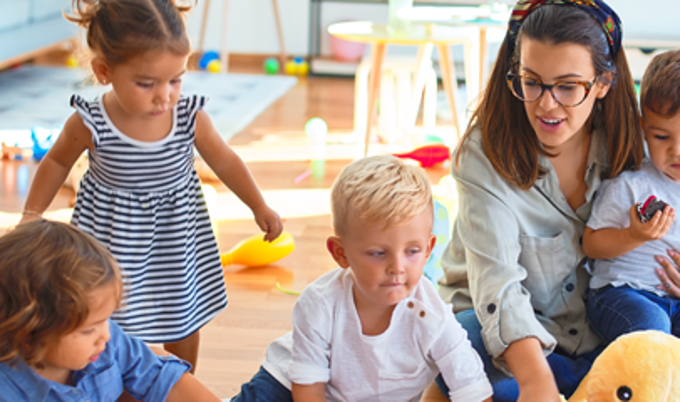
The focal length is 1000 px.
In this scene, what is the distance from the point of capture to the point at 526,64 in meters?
1.36

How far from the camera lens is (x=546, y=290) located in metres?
1.52

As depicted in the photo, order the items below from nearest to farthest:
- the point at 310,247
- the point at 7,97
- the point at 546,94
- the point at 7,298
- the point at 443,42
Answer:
the point at 7,298 → the point at 546,94 → the point at 310,247 → the point at 443,42 → the point at 7,97

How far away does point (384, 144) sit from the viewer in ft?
11.1

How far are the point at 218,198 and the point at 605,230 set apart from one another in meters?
1.47

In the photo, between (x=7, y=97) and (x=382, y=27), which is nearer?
(x=382, y=27)

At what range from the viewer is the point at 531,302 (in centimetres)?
153

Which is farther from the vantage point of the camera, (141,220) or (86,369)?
(141,220)

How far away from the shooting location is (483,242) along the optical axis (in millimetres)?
1420

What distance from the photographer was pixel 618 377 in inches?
48.4

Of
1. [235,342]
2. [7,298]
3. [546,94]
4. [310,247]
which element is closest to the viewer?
[7,298]

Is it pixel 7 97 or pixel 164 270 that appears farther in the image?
pixel 7 97

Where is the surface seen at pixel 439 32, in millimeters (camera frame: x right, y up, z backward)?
(311, 522, -3136)

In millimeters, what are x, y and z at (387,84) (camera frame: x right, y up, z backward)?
(160, 383, -3336)

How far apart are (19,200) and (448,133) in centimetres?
153

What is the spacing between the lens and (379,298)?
1210mm

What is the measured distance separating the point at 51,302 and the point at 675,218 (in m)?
0.94

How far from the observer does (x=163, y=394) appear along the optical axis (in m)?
1.20

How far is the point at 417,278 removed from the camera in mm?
1208

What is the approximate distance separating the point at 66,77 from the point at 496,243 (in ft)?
11.3

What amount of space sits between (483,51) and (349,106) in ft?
3.26

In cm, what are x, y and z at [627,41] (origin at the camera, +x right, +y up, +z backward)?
(138, 77, -479)

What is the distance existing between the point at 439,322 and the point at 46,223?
0.48 metres
